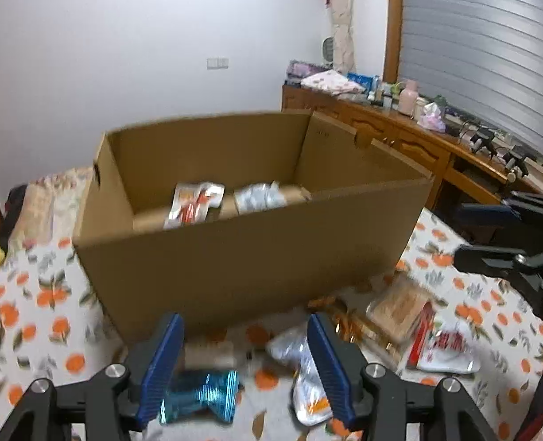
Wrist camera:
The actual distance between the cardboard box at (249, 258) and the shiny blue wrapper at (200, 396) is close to 10 centimetres.
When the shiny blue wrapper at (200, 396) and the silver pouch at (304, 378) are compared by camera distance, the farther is the silver pouch.
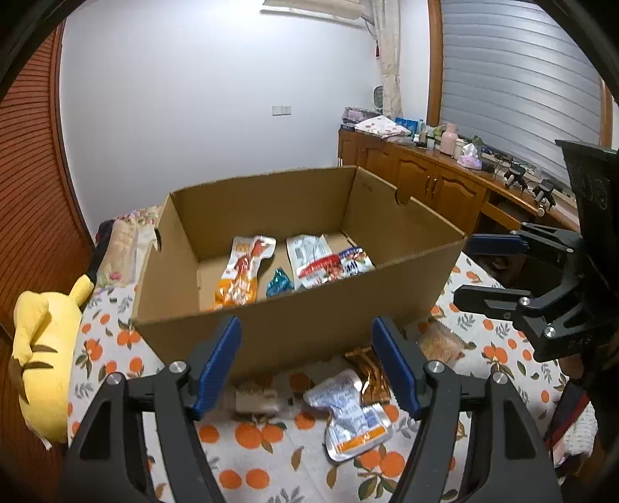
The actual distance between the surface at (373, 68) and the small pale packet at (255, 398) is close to 266 centimetres.
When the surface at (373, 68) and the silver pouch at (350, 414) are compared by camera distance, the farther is the surface at (373, 68).
